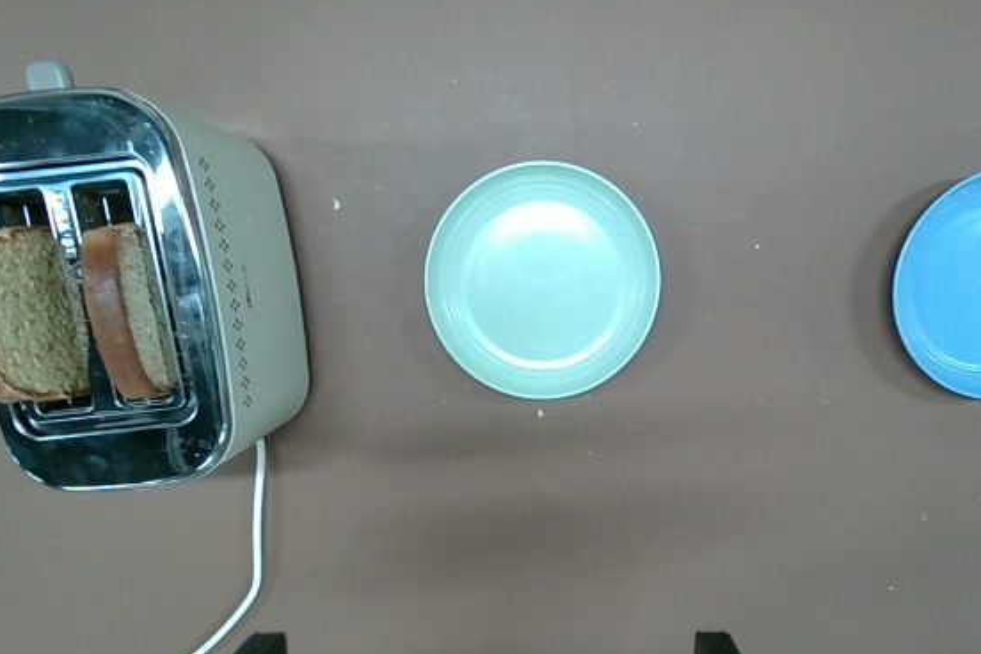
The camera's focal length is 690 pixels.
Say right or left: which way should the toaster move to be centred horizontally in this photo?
right
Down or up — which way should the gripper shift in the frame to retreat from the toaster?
down
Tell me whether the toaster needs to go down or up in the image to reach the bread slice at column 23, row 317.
down
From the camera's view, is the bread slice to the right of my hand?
no
